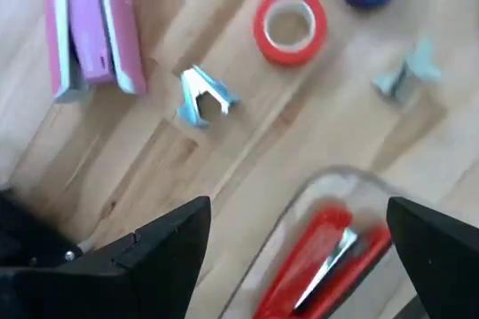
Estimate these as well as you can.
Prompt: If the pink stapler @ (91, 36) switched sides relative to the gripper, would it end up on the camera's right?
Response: Yes.

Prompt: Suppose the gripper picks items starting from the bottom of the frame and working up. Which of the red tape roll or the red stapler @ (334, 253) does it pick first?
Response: The red stapler.

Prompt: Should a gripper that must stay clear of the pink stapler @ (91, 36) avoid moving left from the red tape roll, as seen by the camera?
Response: Yes.

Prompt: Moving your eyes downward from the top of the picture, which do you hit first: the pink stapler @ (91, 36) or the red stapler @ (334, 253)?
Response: The pink stapler.

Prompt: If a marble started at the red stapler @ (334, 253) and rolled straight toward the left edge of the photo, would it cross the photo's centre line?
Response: Yes.

